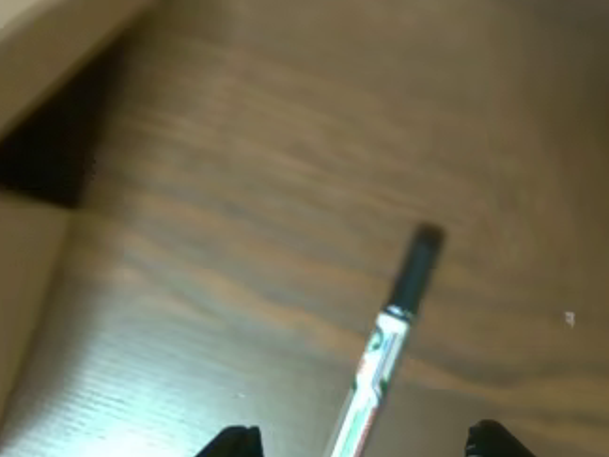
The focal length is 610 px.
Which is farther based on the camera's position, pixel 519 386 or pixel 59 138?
pixel 59 138

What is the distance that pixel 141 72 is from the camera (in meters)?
0.305

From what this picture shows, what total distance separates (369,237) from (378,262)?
0.041 ft

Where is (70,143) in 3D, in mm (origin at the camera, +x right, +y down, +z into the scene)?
(-112, -41, 307)

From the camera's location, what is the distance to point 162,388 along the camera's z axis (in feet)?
0.978

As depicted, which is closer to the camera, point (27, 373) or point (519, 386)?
point (519, 386)

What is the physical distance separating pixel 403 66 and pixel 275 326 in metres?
0.139

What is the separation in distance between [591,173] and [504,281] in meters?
0.066

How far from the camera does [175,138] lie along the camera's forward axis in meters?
0.302

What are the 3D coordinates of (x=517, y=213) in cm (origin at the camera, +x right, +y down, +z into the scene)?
(10.3, -0.7, 28.5)

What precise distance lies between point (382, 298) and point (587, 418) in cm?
11.4

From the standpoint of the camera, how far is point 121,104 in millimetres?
305

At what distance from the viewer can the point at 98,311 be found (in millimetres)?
302

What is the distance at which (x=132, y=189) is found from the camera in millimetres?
303

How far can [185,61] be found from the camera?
30.3cm

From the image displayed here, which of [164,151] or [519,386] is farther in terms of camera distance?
[164,151]

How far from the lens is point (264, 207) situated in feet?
0.973

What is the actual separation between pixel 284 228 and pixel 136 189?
7.4 cm

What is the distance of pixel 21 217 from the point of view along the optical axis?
0.262 meters

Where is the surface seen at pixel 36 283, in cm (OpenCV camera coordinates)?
(-12.3, 2.6, 29.4)
